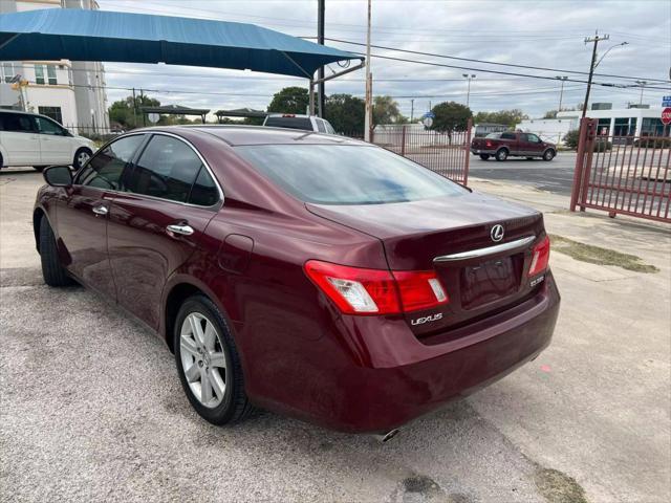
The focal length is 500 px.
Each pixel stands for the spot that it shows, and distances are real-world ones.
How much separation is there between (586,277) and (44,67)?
5373 cm

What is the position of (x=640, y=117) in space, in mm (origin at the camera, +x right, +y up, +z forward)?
(44365, 19472, 73125)

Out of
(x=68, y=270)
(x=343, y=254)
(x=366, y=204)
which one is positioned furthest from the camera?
(x=68, y=270)

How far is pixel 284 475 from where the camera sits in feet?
7.47

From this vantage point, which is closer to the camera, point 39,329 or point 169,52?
point 39,329

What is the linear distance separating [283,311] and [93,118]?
6480cm

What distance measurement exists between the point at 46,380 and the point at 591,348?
12.3 ft

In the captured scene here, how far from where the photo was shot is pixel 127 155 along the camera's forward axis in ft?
11.3

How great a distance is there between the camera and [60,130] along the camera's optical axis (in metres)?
14.1

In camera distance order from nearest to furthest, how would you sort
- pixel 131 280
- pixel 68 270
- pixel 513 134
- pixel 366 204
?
pixel 366 204 < pixel 131 280 < pixel 68 270 < pixel 513 134

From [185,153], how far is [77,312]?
6.44 feet

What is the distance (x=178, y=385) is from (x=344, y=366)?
5.00ft

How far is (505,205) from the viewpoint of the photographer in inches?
106

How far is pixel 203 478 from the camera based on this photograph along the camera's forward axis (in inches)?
87.8

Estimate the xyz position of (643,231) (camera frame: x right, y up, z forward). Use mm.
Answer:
(5340, 355, 8711)

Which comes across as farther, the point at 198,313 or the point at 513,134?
the point at 513,134

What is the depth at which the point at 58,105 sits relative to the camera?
4788cm

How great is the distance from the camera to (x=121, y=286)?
332cm

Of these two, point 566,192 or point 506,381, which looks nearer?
point 506,381

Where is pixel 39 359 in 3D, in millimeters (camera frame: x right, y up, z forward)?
(-1919, -703, 3252)

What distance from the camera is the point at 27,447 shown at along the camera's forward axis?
7.85 feet

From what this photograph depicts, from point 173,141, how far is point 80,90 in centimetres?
6060

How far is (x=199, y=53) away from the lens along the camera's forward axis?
1523cm
